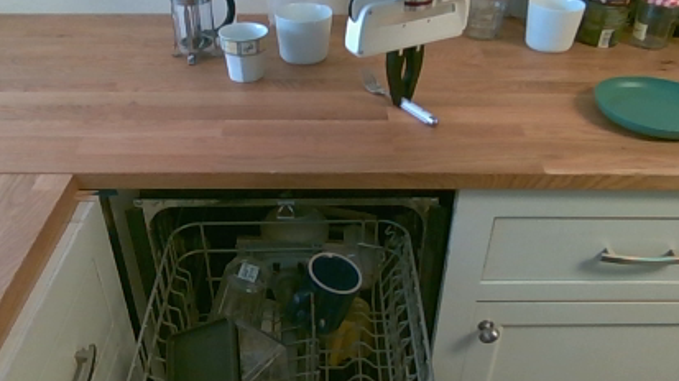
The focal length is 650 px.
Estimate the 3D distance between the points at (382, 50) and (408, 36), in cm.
4.6
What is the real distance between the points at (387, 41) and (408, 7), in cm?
5.4
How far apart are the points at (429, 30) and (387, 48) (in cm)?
7.6
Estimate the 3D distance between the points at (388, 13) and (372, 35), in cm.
3.6
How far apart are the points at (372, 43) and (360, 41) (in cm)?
2.1
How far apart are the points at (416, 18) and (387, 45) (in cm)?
5.8
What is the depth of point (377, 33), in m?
0.91
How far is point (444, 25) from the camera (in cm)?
96.2
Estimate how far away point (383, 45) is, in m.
0.93
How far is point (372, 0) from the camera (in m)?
0.89
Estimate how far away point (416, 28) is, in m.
0.94
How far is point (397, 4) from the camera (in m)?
0.90
